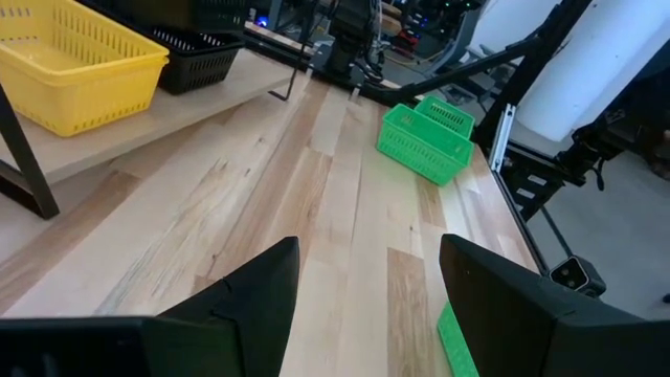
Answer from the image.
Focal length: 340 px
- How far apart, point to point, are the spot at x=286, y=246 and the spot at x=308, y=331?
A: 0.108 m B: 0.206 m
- B
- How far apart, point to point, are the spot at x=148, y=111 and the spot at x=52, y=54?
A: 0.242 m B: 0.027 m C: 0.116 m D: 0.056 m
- C
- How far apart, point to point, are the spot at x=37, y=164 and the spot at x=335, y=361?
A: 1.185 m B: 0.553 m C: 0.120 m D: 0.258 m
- D
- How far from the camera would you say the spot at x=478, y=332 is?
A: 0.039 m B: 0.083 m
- B
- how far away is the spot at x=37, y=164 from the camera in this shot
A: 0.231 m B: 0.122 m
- A
